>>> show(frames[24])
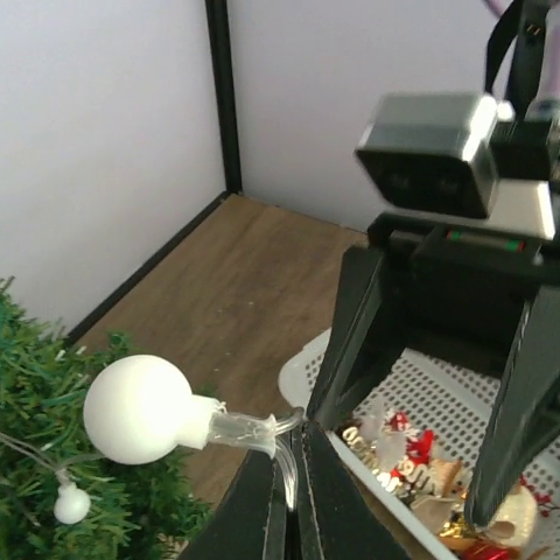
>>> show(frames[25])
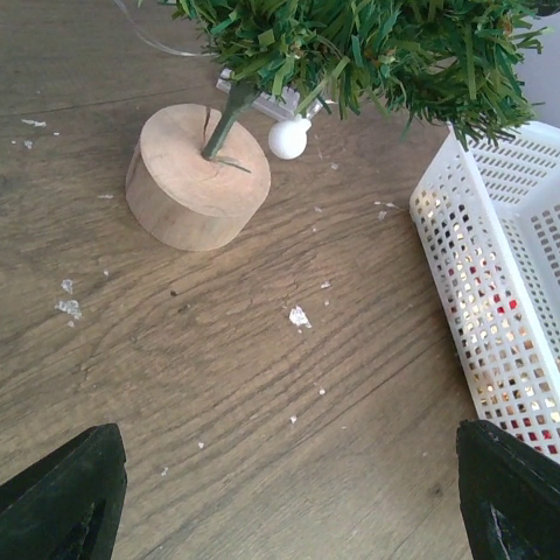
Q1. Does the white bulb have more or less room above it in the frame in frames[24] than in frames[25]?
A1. more

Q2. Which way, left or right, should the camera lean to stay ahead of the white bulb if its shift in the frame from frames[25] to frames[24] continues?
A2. left

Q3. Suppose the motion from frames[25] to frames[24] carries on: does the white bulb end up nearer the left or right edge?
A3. left

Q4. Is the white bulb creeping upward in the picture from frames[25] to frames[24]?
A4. no

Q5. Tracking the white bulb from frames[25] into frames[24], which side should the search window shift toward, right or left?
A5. left

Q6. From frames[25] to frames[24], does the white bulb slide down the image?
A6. yes

